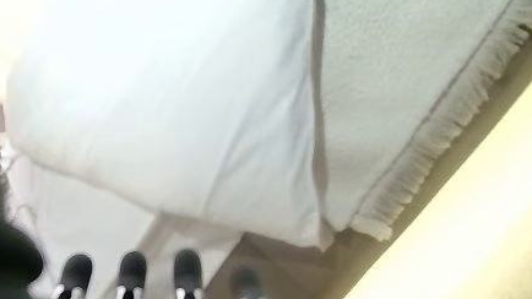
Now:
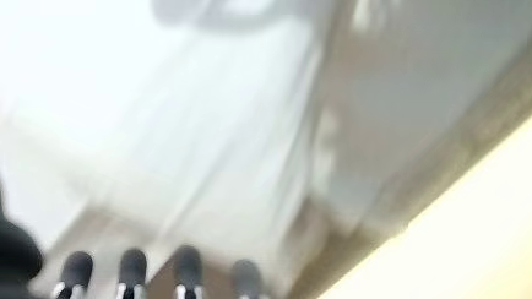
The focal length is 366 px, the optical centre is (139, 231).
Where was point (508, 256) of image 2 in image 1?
[520, 236]
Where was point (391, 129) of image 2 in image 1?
[364, 142]
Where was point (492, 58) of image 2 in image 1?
[429, 79]
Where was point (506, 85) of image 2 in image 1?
[447, 95]
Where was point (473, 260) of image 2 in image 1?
[490, 244]
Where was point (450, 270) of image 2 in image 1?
[472, 256]
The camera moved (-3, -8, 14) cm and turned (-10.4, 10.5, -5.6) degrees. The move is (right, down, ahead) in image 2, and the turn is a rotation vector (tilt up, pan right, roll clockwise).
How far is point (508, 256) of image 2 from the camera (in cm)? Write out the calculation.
Same point in image 1: (520, 236)
Lens distortion: too large to triangulate
Depth ≈ 47.3 cm
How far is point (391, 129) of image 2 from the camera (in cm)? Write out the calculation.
Same point in image 1: (364, 142)
Lens distortion: small
With the camera's turn undone = (364, 142) rotated by (10.4, -10.5, 5.6) degrees = (299, 99)
Disparity in x = 299 − 391 = -92 px
Pixels from centre = 299 − 139 = 160 px
Depth = (focal length × move right − pixels from centre × move ahead) ÷ disparity = (366 × (-3) − 160 × 14) ÷ (-92) = (-1098 − 2240) ÷ (-92) = -3338 ÷ (-92) = 36.3 cm
